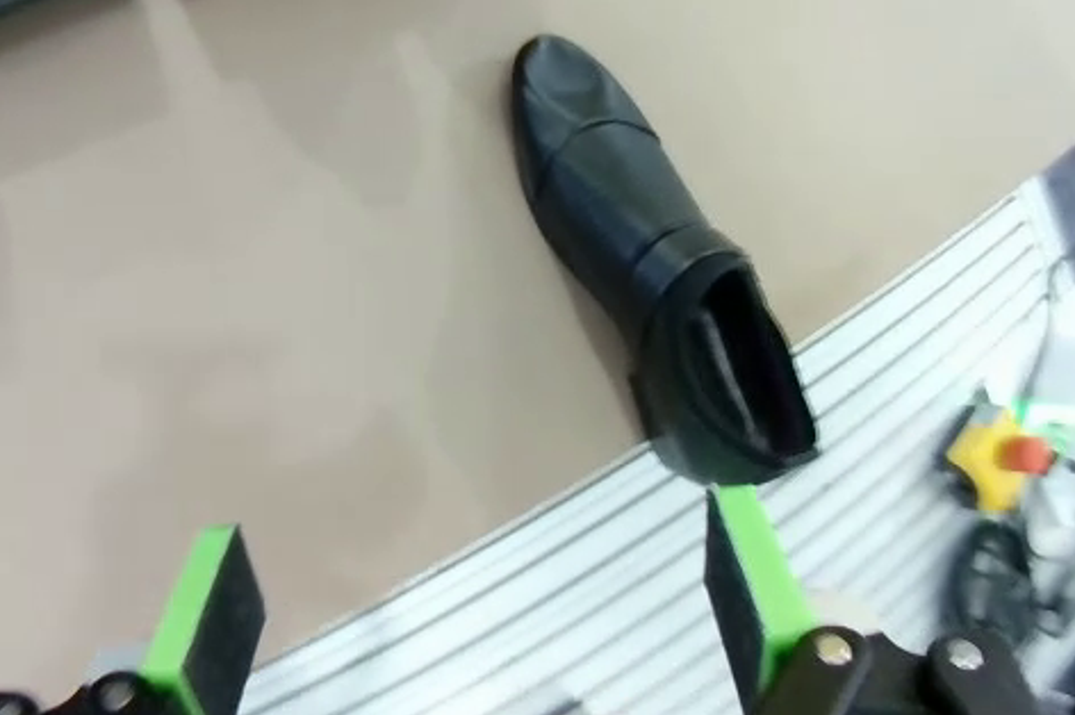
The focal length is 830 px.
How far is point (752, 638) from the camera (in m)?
0.105
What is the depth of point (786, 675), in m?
0.089
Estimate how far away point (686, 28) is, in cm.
51.1
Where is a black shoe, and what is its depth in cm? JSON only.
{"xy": [720, 395], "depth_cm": 40.4}
